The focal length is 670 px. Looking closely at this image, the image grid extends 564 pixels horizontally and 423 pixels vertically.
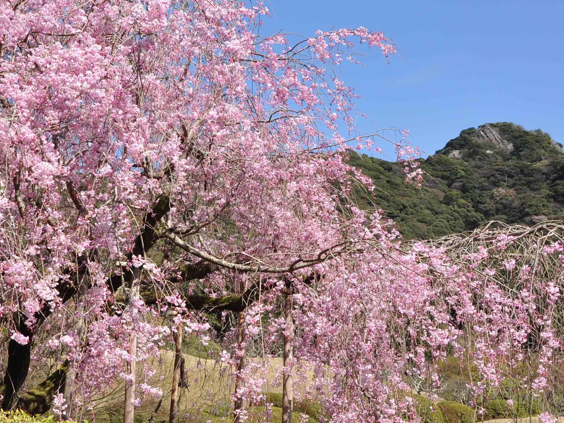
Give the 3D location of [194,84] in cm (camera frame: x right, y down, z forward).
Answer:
(-94, -135, 704)

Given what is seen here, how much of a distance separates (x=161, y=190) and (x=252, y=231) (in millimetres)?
2348

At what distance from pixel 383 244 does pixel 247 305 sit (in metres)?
1.84

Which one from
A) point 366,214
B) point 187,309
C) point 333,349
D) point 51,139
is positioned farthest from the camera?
point 366,214

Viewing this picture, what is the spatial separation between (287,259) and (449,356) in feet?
12.7

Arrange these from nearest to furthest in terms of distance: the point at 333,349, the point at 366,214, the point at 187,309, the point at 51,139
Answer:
the point at 51,139, the point at 187,309, the point at 333,349, the point at 366,214

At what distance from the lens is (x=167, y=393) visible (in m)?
13.3

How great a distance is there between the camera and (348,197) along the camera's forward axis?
911 cm

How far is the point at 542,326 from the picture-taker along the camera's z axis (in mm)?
6565

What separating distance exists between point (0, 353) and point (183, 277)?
219 centimetres

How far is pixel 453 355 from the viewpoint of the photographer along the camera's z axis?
23.0ft

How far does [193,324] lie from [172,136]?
1787mm

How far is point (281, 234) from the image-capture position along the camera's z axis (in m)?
8.42

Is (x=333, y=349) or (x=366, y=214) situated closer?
(x=333, y=349)

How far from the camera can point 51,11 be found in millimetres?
5836

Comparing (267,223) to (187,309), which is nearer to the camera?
(187,309)

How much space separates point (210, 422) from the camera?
504 inches

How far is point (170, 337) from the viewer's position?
8283 mm

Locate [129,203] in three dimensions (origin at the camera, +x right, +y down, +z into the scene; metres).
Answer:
(-1.37, -0.07, 5.87)

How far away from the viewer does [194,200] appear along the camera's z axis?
7.69 m

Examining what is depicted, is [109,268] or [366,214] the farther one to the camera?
[366,214]

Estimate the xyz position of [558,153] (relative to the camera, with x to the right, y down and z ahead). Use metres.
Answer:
(14.94, -3.20, 39.13)

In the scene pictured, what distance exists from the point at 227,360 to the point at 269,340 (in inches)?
29.4
